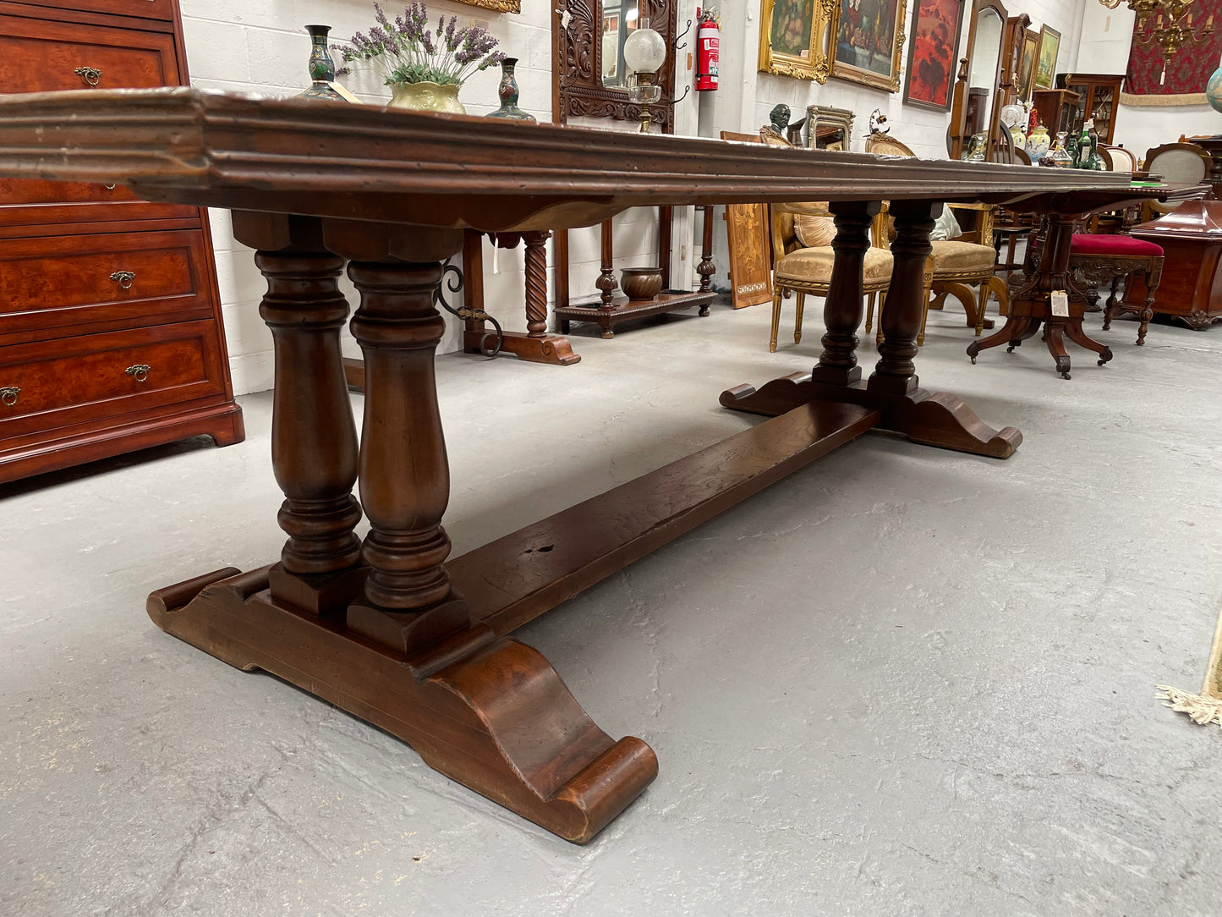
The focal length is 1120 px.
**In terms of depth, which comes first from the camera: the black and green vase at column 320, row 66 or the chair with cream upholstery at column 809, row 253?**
black and green vase

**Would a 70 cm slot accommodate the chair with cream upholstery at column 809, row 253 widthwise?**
yes

